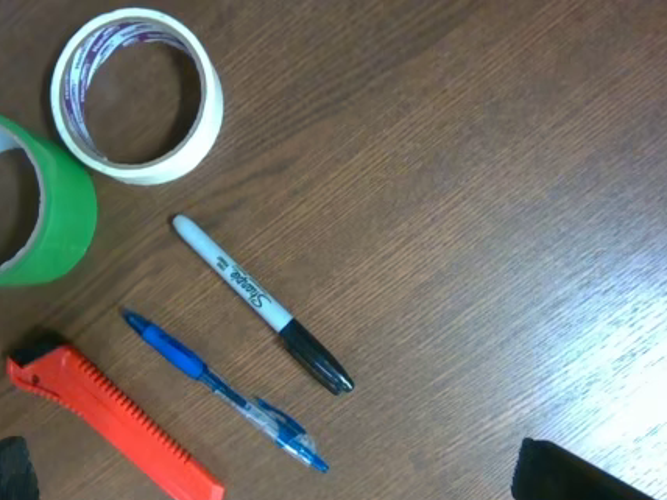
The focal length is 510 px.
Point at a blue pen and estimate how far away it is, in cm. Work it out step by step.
Position in the image: (261, 413)
Endpoints: (127, 310), (326, 463)
Apparent size = sqrt((326 - 127)^2 + (463 - 310)^2) = 251 px
True size ≈ 14.3 cm
Distance = focal length * true size / apparent size = 510 * 14.3 / 251 = 29.1 cm
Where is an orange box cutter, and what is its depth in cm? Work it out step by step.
Position in the image: (50, 371)
Endpoints: (21, 349), (222, 496)
Apparent size = sqrt((222 - 21)^2 + (496 - 349)^2) = 249 px
True size ≈ 14.4 cm
Distance = focal length * true size / apparent size = 510 * 14.4 / 249 = 29.5 cm
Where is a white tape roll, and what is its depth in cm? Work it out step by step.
Position in the image: (133, 25)
Endpoints: (62, 57), (215, 134)
Apparent size = sqrt((215 - 62)^2 + (134 - 57)^2) = 171 px
True size ≈ 9.2 cm
Distance = focal length * true size / apparent size = 510 * 9.2 / 171 = 27.4 cm
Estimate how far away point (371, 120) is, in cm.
28.1
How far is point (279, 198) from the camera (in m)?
0.286
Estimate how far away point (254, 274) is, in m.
0.289
